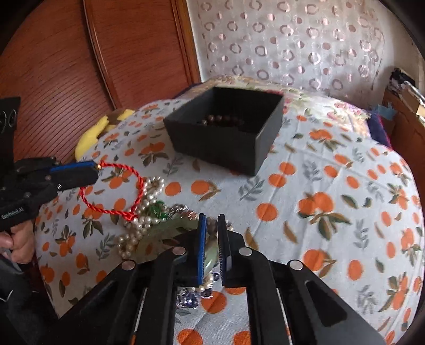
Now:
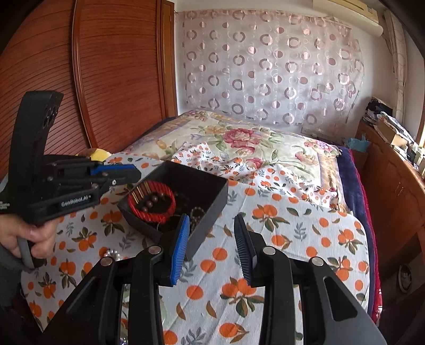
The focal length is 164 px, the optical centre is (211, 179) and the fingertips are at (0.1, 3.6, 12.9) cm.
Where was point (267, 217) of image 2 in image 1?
[325, 139]
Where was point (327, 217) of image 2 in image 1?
[376, 148]
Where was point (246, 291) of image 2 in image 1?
[325, 207]
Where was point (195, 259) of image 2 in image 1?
[261, 175]
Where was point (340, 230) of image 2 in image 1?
[390, 162]
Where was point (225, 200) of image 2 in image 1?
[280, 121]
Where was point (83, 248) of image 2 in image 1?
[115, 185]
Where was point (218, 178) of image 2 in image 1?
[274, 95]
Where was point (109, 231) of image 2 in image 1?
[149, 161]
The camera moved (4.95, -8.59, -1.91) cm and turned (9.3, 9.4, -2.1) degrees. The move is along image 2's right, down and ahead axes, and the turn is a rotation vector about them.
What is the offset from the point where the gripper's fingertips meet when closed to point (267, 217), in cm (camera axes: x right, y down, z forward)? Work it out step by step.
Same point in image 1: (325, 139)
Lens distortion: too large to triangulate
Estimated depth ≈ 26.2 cm
Right of the camera ≈ 9.5 cm
Down from the camera ≈ 6.5 cm
Offset = (right, down, depth) - fingertips = (9.5, 6.5, 26.2) - (0.1, 3.6, 12.9) = (9.4, 2.9, 13.3) cm
Between the fingers? no
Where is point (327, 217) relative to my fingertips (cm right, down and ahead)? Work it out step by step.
Same point in image 1: (376, 148)
Lens distortion: too large to triangulate
Estimated depth ≈ 24.8 cm
Right of the camera ≈ 21.8 cm
Down from the camera ≈ 7.3 cm
Offset = (right, down, depth) - fingertips = (21.8, 7.3, 24.8) - (0.1, 3.6, 12.9) = (21.7, 3.7, 11.9) cm
Between the fingers? no
